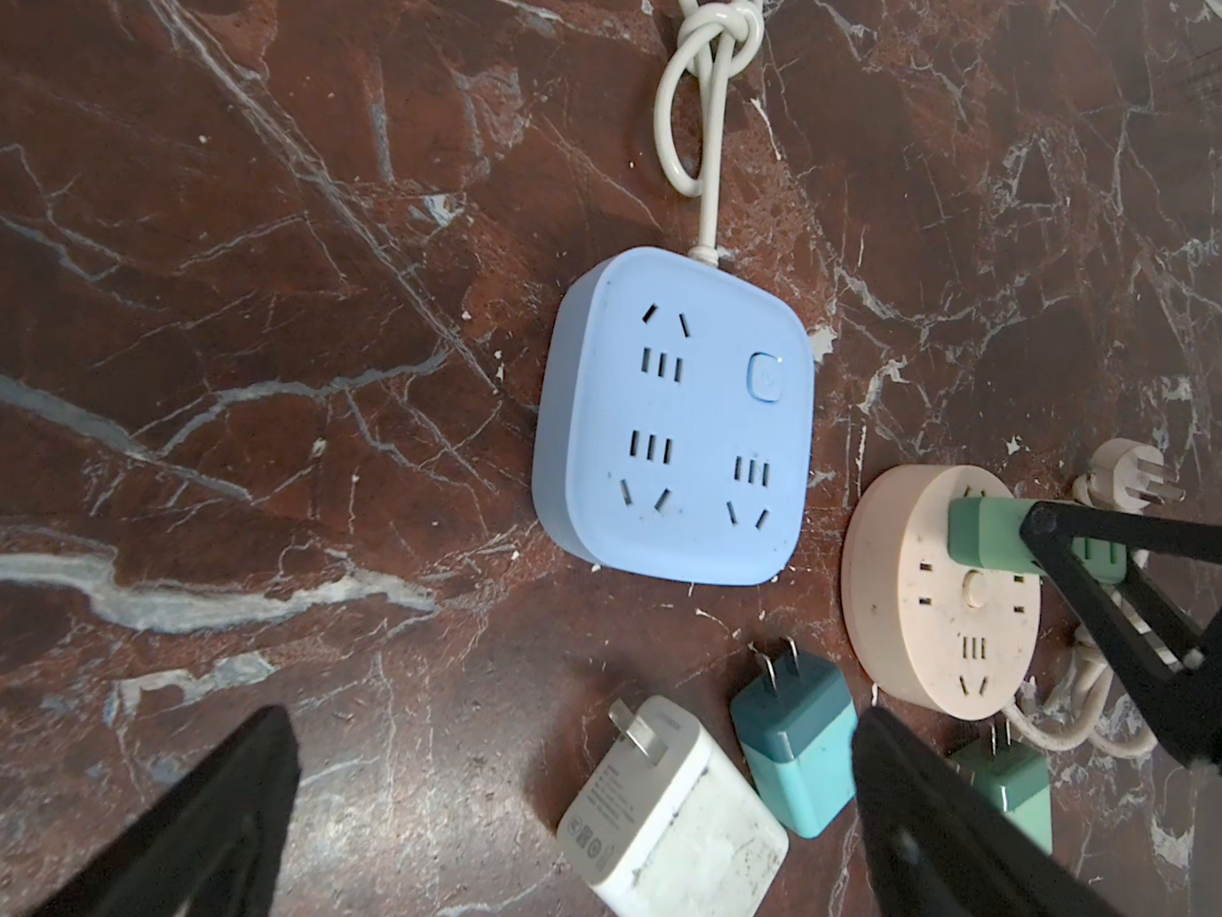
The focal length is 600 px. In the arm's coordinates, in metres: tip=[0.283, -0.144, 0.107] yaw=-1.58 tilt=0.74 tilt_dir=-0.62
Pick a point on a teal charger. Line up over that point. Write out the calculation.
Teal charger: pixel (792, 711)
Spot straight below the gripper: (419, 620)
Gap right in the image ~ 0.128 m
Gap up in the image ~ -0.038 m
Image right, in the arm's axes = (cos(yaw), sin(yaw)) = (cos(-1.58), sin(-1.58)) = (-0.009, -1.000)
Image up, in the arm's axes = (-sin(yaw), cos(yaw)) = (1.000, -0.009)
Move = gap right * image right + gap up * image up = 0.128 * (-0.009, -1.000) + (-0.038) * (1.000, -0.009) = (-0.039, -0.128) m
New position = tip + move = (0.283, -0.144) + (-0.039, -0.128) = (0.244, -0.272) m
Length of the move = sqrt((-0.039)**2 + (-0.128)**2) = 0.134 m
Lined up before moving (within 0.02 m)? 0.134 >= 0.02, so no
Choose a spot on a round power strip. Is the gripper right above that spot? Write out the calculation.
Round power strip: pixel (940, 622)
Spot straight below the gripper: (419, 620)
Gap right in the image ~ 0.209 m
Gap up in the image ~ -0.016 m
Image right, in the arm's axes = (cos(yaw), sin(yaw)) = (cos(-1.58), sin(-1.58)) = (-0.009, -1.000)
Image up, in the arm's axes = (-sin(yaw), cos(yaw)) = (1.000, -0.009)
Move = gap right * image right + gap up * image up = 0.209 * (-0.009, -1.000) + (-0.016) * (1.000, -0.009) = (-0.018, -0.209) m
New position = tip + move = (0.283, -0.144) + (-0.018, -0.209) = (0.265, -0.353) m
Length of the move = sqrt((-0.018)**2 + (-0.209)**2) = 0.210 m
Lined up (within 0.02 m)? 0.210 >= 0.02, so no
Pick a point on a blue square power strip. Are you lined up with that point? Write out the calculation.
Blue square power strip: pixel (674, 426)
Spot straight below the gripper: (419, 620)
Gap right in the image ~ 0.071 m
Gap up in the image ~ 0.056 m
Image right, in the arm's axes = (cos(yaw), sin(yaw)) = (cos(-1.58), sin(-1.58)) = (-0.009, -1.000)
Image up, in the arm's axes = (-sin(yaw), cos(yaw)) = (1.000, -0.009)
Move = gap right * image right + gap up * image up = 0.071 * (-0.009, -1.000) + 0.056 * (1.000, -0.009) = (0.055, -0.072) m
New position = tip + move = (0.283, -0.144) + (0.055, -0.072) = (0.338, -0.216) m
Length of the move = sqrt(0.055**2 + (-0.072)**2) = 0.091 m
Lined up (within 0.02 m)? 0.091 >= 0.02, so no
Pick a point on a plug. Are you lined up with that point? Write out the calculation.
Plug: pixel (674, 841)
Spot straight below the gripper: (419, 620)
Gap right in the image ~ 0.071 m
Gap up in the image ~ -0.061 m
Image right, in the arm's axes = (cos(yaw), sin(yaw)) = (cos(-1.58), sin(-1.58)) = (-0.009, -1.000)
Image up, in the arm's axes = (-sin(yaw), cos(yaw)) = (1.000, -0.009)
Move = gap right * image right + gap up * image up = 0.071 * (-0.009, -1.000) + (-0.061) * (1.000, -0.009) = (-0.062, -0.070) m
New position = tip + move = (0.283, -0.144) + (-0.062, -0.070) = (0.221, -0.214) m
Length of the move = sqrt((-0.062)**2 + (-0.070)**2) = 0.094 m
Lined up (within 0.02 m)? 0.094 >= 0.02, so no
